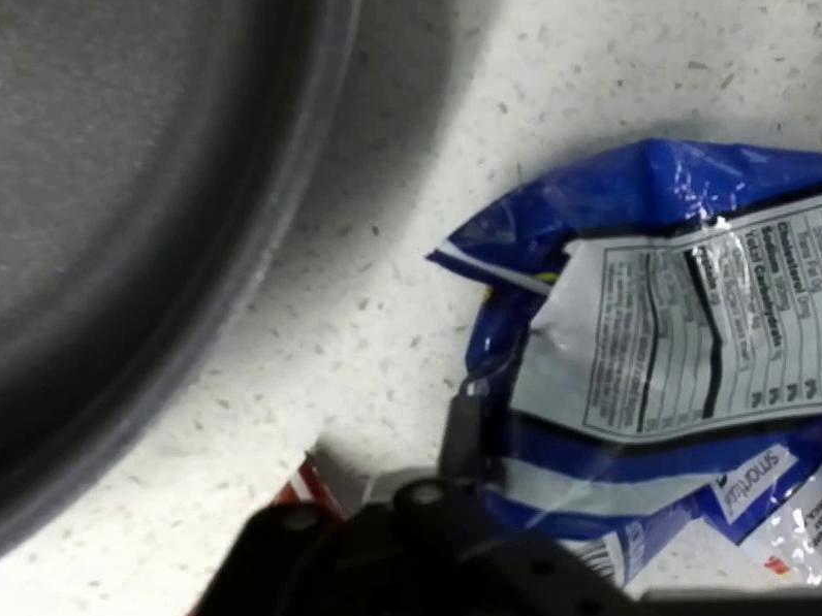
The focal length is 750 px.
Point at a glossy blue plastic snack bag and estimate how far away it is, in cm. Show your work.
Position in the image: (735, 331)
Endpoints: (710, 523), (732, 144)
Apparent span = √((732 − 710)² + (523 − 144)²) = 380 px
Real span ≈ 7.9 cm
Depth = focal length × real span ÷ apparent span = 750 × 7.9 ÷ 380 = 15.6 cm
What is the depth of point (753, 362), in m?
0.15
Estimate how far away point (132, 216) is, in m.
0.15
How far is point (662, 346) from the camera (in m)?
0.15
